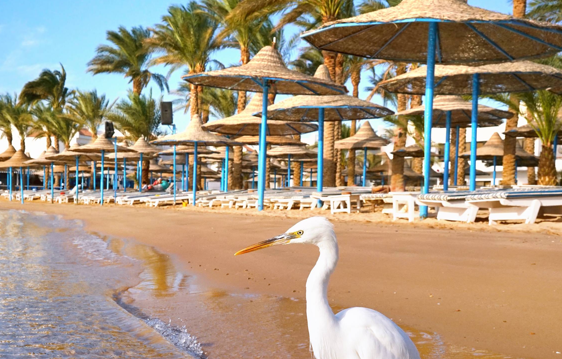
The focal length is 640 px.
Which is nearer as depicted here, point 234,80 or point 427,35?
point 427,35

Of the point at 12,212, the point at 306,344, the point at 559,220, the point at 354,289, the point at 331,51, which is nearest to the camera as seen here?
the point at 306,344

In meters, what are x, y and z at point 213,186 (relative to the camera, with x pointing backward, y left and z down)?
(-60.60, 6.61, 0.73)

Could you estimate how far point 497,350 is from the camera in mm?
4936

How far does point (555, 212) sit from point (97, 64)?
30690 millimetres

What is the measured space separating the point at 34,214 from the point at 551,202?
77.0ft

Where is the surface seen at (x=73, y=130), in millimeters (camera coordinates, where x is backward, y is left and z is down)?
(-50675, 17046, -4081)

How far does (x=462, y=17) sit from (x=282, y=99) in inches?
433

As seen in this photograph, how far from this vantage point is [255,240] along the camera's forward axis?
37.9 feet

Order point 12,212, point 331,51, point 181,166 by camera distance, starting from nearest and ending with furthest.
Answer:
point 331,51 → point 12,212 → point 181,166

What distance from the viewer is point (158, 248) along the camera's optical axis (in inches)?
499

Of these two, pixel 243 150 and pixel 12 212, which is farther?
pixel 243 150

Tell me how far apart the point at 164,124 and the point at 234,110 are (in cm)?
455

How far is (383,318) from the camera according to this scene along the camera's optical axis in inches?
131

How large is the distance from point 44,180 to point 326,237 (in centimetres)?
6037

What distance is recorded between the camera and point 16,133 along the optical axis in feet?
190

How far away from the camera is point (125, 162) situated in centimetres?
4423

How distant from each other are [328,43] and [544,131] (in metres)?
13.2

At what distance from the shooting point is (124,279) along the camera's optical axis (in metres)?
8.83

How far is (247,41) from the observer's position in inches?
1197

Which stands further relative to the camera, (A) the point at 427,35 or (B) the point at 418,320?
(A) the point at 427,35

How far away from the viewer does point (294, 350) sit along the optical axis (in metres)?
5.05

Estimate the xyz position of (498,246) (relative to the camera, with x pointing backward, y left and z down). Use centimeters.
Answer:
(-946, -300, 97)
